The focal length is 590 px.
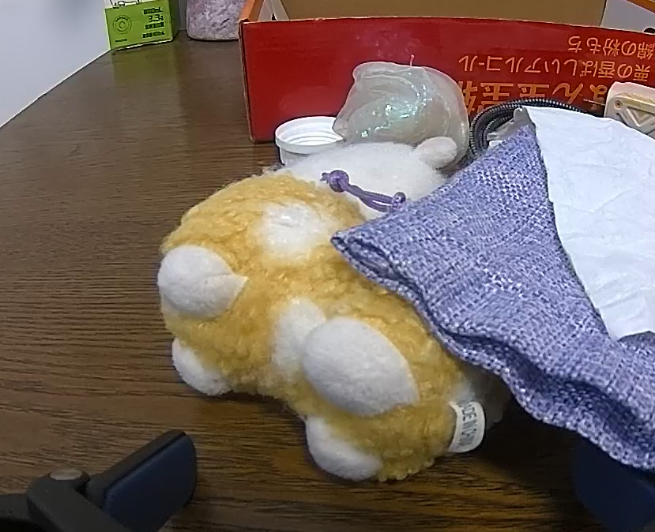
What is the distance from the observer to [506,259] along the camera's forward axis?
0.134m

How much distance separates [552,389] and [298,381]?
57 millimetres

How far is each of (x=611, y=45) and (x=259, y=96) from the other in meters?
0.202

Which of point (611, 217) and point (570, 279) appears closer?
point (570, 279)

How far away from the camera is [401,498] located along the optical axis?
14.1 centimetres

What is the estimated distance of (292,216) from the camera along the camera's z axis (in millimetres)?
146

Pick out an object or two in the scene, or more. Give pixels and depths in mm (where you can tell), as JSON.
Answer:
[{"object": "lilac woven drawstring pouch", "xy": [512, 305], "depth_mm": 118}, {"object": "white bottle cap", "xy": [306, 137], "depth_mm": 294}, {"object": "clear iridescent plastic wrapper", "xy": [401, 100]}, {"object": "yellow-and-white plush toy", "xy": [306, 321], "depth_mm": 128}]

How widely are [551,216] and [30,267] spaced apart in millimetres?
214

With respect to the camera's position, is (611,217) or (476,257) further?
(611,217)

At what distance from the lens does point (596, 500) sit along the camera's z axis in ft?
0.360

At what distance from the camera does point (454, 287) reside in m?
0.123

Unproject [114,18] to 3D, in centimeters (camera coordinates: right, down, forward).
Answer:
(-23.2, -26.4, 56.2)

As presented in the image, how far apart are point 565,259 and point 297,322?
0.220 ft

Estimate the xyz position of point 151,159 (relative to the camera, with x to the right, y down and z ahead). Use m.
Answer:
(-0.102, -0.062, 0.326)

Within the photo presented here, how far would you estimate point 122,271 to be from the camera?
0.765 feet

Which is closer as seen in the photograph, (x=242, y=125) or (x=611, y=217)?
(x=611, y=217)

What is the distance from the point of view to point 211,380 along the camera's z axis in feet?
0.511

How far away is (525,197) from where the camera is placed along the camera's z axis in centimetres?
16.2
